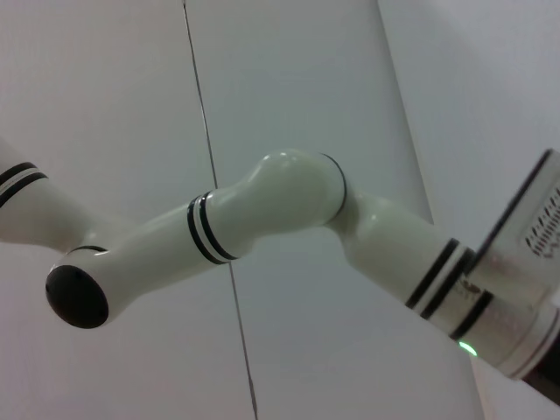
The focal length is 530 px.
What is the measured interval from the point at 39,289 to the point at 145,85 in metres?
0.363

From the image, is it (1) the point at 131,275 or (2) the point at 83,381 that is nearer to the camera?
(1) the point at 131,275

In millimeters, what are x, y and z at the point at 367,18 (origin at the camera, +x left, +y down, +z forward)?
(-152, -358, 992)

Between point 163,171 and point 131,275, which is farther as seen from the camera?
point 163,171

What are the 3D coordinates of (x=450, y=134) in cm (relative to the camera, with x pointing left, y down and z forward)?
(-27.6, -13.0, 89.5)

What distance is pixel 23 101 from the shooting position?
0.836 m

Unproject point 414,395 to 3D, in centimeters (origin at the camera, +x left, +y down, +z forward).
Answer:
(-21.6, 31.1, 89.8)

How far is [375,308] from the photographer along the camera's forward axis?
2.997 ft

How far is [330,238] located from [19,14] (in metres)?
0.624

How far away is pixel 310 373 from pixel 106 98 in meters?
0.557

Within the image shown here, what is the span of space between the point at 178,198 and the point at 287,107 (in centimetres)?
25.3

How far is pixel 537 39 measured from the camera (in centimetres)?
73.7

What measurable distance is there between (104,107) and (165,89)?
0.103m

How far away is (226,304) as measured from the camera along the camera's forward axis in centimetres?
85.1

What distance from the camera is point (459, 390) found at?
91.0cm

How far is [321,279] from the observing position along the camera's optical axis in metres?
0.901

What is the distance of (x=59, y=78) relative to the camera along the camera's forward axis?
0.854 metres

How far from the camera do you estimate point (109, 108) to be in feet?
2.838

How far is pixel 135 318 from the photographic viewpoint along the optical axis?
32.00 inches

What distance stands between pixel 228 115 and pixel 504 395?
2.105 ft
